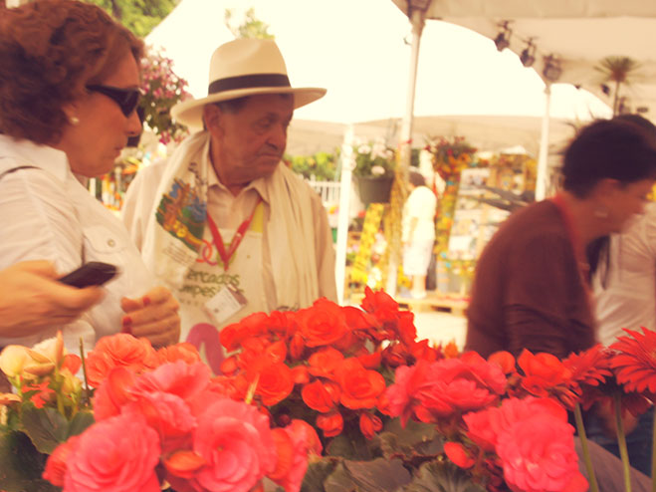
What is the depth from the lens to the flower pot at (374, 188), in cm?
643.8
